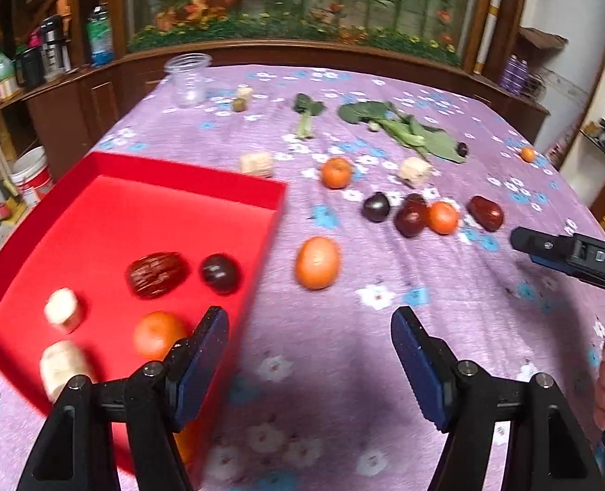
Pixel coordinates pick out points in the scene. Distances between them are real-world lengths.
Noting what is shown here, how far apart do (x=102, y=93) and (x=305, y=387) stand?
5.043 ft

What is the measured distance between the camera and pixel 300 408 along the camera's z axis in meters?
0.150

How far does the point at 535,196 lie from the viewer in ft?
1.100

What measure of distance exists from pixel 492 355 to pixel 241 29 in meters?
1.427

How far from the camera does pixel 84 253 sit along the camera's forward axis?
0.196m

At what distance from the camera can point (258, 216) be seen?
25.1 centimetres

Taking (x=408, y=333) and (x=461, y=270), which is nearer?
(x=408, y=333)

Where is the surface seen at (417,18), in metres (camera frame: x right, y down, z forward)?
(0.573, -1.141, 1.000)

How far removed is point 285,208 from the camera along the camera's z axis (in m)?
0.264

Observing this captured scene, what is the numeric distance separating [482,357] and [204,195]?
27.8cm

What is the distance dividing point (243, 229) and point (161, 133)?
0.799 feet

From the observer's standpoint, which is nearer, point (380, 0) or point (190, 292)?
point (190, 292)

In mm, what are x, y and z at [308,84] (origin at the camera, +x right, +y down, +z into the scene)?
(12, -331, 521)

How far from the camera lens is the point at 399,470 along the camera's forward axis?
0.122 m

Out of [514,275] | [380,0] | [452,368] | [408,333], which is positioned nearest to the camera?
[452,368]

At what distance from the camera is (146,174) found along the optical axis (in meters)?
0.252

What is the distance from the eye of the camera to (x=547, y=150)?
1.074 m

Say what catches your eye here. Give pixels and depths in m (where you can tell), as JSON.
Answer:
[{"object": "red tray", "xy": [149, 210], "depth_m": 0.239}, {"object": "wrinkled date", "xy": [156, 274], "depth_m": 0.177}, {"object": "clear cup", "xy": [189, 78]}, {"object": "dark plum", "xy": [220, 273], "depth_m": 0.184}, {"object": "orange", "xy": [317, 262], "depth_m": 0.188}]
